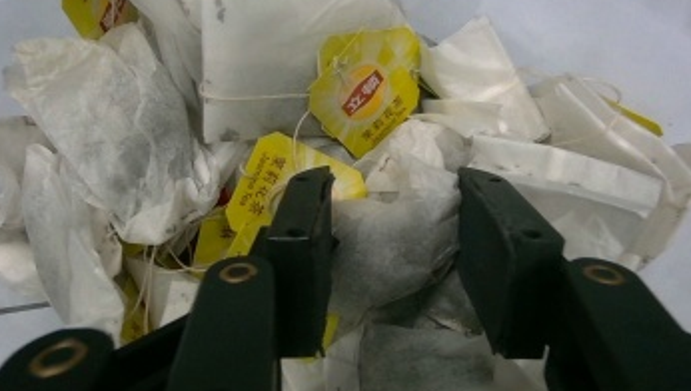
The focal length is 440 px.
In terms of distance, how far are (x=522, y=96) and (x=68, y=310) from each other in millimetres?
129

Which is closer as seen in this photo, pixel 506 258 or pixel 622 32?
pixel 506 258

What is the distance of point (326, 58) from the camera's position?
11.0 cm

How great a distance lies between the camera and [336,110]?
0.383 feet

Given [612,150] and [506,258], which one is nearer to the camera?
[506,258]

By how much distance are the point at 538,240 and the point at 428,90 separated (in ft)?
0.237

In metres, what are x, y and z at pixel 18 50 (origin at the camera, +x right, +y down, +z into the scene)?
(-0.073, -0.032, 0.096)

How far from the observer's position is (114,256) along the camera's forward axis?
0.103 metres

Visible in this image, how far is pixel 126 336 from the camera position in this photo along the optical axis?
0.340ft

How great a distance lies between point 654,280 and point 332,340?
0.405 feet

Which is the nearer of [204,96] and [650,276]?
[204,96]

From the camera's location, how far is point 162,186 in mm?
106

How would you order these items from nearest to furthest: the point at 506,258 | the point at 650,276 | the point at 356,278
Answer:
the point at 506,258, the point at 356,278, the point at 650,276

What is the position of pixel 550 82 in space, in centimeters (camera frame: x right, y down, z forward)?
(5.0, -2.8, 10.5)

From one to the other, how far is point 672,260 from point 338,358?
0.130 metres

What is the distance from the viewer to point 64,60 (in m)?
0.103

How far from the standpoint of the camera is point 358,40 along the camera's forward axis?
0.361 ft

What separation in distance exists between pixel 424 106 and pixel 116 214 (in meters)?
0.088

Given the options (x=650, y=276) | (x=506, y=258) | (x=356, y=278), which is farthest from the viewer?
(x=650, y=276)

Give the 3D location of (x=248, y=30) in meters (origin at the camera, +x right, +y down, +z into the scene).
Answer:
(-0.023, -0.038, 0.100)

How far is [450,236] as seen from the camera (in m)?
0.087

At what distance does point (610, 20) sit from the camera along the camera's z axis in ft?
0.552

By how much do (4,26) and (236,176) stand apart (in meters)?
0.157
